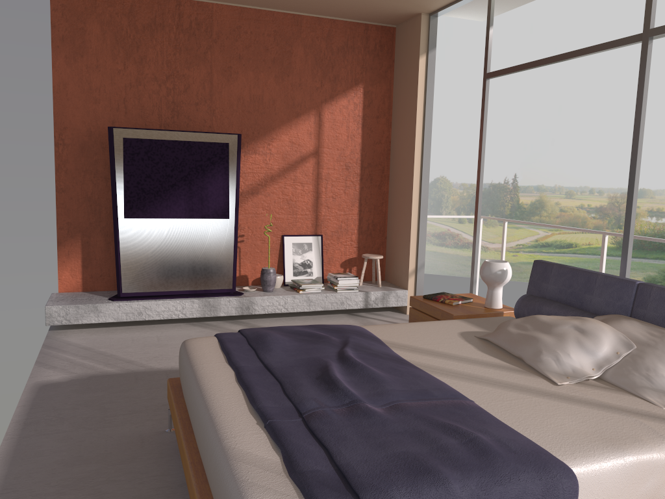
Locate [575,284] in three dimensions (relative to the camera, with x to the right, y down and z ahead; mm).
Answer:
(1487, 212, 3521)

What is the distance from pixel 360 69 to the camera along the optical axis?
635cm

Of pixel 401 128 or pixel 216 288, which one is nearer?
pixel 216 288

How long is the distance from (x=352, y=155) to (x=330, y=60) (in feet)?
3.42

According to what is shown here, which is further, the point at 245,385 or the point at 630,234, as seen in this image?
the point at 630,234

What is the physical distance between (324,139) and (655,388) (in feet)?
14.7

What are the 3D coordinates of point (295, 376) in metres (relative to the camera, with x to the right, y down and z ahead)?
(-0.16, 0.56, 2.52)

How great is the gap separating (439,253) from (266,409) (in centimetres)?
2138

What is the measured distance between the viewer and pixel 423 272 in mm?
6265

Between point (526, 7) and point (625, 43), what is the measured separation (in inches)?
771

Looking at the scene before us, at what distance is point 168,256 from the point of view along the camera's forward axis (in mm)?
5436

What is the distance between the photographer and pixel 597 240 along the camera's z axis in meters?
21.1

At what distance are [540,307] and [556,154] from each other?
1945 centimetres

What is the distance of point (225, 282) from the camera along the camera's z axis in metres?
5.64

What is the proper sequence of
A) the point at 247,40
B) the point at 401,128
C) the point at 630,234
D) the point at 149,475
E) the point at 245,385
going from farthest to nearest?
1. the point at 401,128
2. the point at 247,40
3. the point at 630,234
4. the point at 149,475
5. the point at 245,385

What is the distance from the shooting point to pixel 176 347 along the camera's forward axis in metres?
4.86

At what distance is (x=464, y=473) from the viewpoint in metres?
1.75

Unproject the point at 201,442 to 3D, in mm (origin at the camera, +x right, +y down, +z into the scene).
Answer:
(-501, 737, 2204)

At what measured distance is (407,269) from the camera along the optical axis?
6259 mm

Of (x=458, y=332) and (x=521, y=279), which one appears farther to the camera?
(x=521, y=279)

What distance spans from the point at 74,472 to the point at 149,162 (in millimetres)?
3172

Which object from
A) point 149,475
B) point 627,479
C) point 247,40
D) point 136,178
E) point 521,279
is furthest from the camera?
point 521,279

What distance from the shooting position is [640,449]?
2.01 meters
